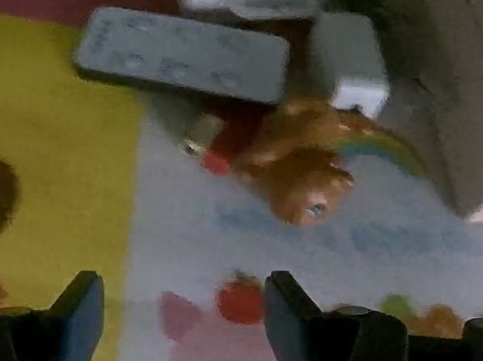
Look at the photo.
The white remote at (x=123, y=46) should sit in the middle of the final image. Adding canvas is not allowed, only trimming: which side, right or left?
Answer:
right
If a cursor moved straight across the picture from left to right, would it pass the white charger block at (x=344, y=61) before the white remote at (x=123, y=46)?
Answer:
no
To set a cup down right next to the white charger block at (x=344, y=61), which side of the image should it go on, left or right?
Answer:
right
